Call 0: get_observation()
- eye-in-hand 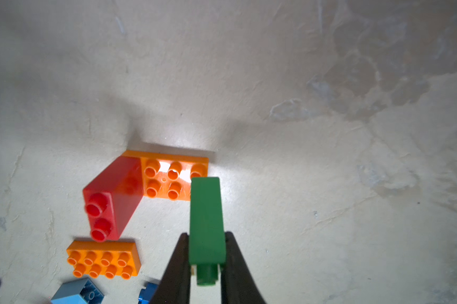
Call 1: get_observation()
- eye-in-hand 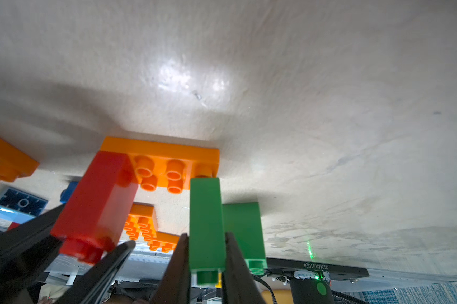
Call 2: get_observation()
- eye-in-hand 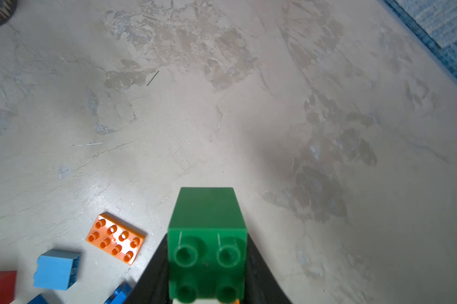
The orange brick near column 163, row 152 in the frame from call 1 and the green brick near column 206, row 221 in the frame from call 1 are 40 millimeters apart.
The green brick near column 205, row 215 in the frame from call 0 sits 89 millimeters from the camera.
